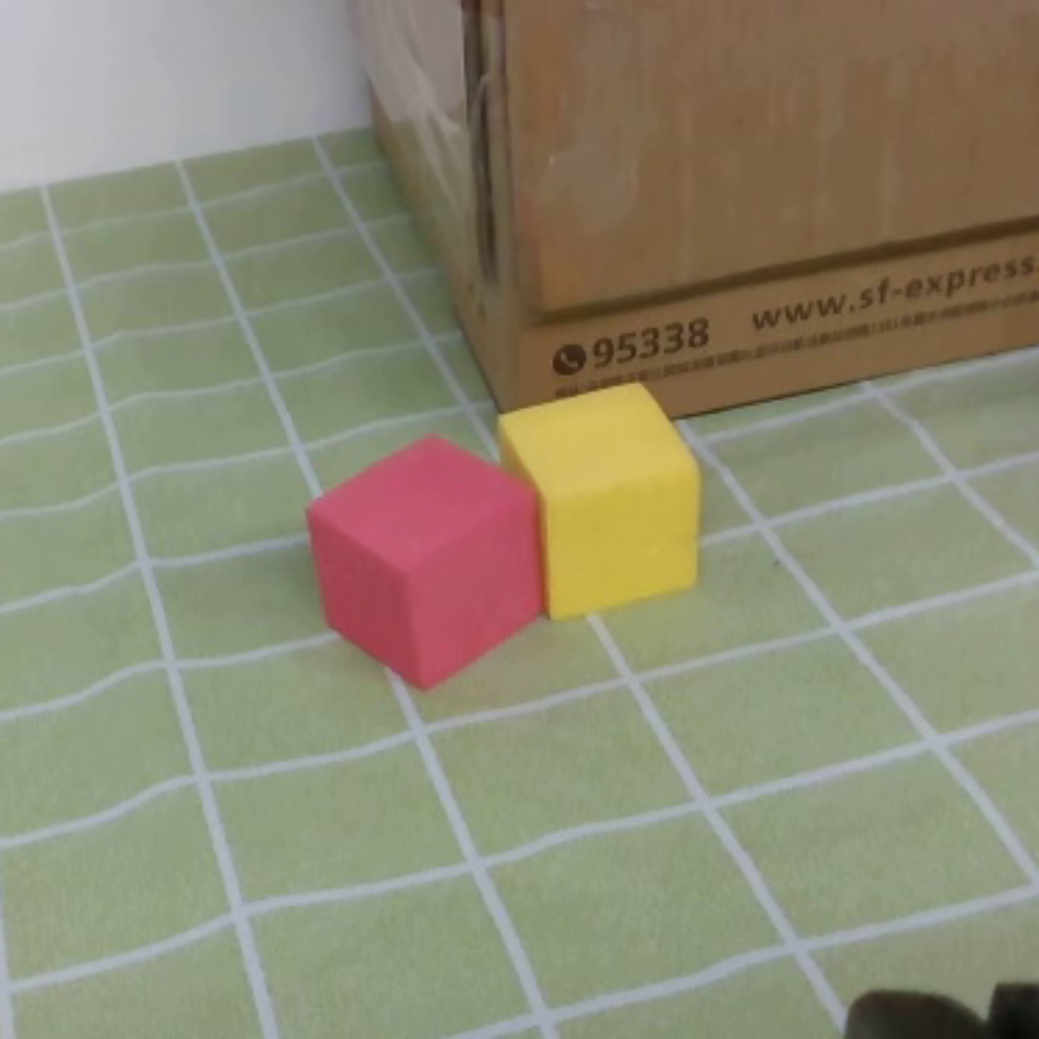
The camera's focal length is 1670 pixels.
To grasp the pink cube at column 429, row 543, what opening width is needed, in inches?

2.4 inches

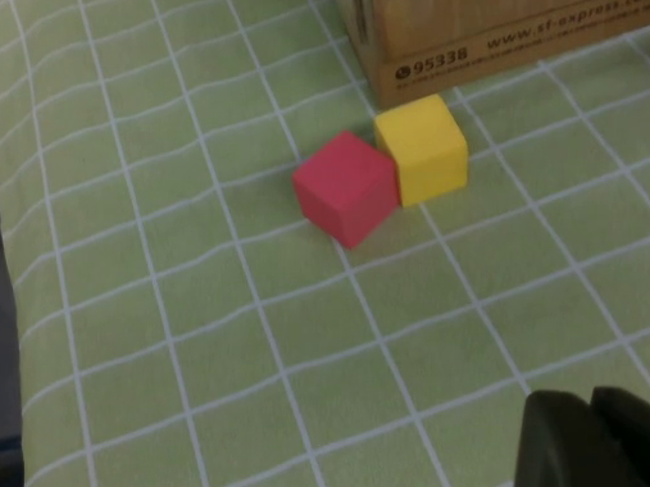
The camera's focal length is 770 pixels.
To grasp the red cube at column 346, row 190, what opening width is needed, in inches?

2.0 inches

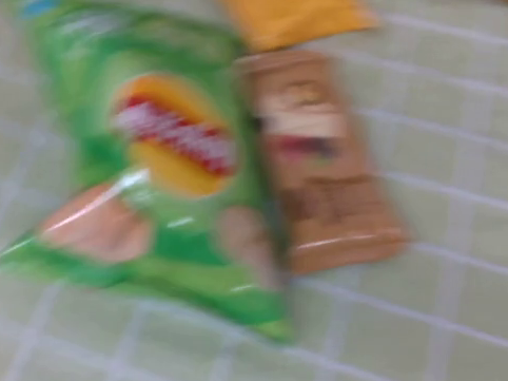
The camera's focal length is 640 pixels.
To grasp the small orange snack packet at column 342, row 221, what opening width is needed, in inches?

2.2 inches

